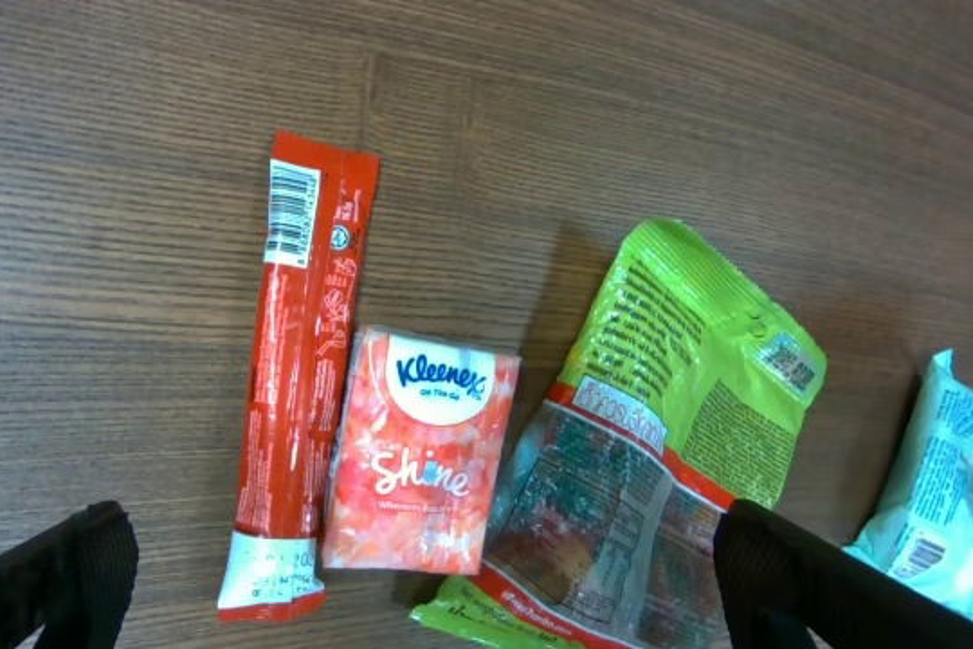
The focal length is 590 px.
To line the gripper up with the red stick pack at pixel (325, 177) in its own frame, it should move 3.3 centimetres to the left and 3.2 centimetres up.
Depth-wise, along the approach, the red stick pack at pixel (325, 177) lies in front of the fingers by 11.9 centimetres.
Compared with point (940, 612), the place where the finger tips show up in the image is higher.
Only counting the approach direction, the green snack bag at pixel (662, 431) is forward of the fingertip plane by 11.1 centimetres.
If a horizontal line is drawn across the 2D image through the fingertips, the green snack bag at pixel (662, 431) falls above it.
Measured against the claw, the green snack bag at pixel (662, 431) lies right.
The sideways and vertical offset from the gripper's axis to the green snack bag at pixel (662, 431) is 8.9 centimetres to the right and 6.2 centimetres down.
